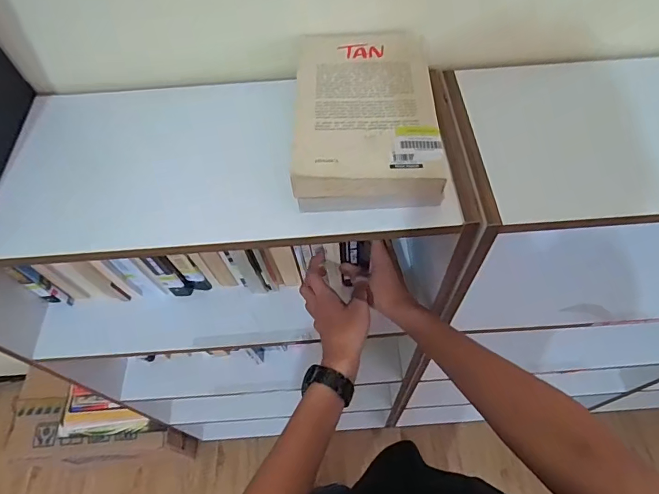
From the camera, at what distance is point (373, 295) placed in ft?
1.886

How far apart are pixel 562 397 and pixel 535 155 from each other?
28.8 centimetres

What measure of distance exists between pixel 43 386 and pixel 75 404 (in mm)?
117

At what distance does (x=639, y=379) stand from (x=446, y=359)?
925 millimetres

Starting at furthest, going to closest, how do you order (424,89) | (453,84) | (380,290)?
(380,290) > (453,84) > (424,89)

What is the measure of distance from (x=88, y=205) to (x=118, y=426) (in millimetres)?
905

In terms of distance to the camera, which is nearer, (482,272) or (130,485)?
(482,272)

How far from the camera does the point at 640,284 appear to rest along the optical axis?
1055mm

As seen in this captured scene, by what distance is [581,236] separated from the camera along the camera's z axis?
81.7 centimetres

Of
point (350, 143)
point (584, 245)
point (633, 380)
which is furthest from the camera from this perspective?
point (633, 380)

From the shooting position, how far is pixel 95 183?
1.838 ft

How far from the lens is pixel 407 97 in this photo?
1.414 feet

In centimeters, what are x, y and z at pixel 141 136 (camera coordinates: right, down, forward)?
(-26.2, -15.5, 60.6)

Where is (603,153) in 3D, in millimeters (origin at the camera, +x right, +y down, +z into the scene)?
(298, -102, 461)

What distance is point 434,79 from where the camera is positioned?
0.510 meters

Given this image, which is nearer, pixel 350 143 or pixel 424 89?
pixel 350 143

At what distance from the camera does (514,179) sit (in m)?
0.557

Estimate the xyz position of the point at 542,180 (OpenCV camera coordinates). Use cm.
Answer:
(26.4, -8.3, 52.7)

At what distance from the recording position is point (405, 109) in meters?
0.423

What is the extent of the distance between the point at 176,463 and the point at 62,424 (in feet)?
1.185

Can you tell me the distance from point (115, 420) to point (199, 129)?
0.956m

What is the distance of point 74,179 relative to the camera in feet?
1.768

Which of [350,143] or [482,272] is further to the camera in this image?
[482,272]
